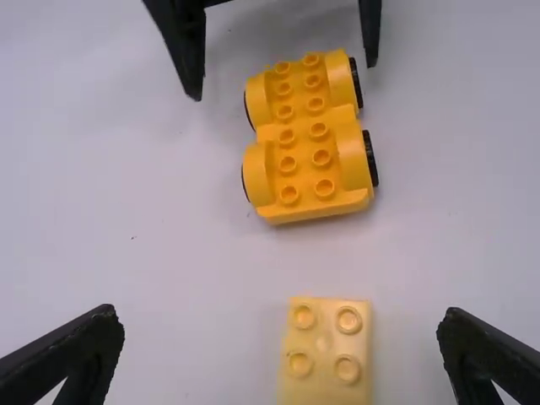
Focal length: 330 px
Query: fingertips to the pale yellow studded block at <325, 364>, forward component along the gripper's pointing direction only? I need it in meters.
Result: approximately 0.009 meters
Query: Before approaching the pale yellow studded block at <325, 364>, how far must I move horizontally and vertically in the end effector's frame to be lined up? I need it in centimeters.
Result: right: 1.6 centimeters, then down: 2.8 centimeters
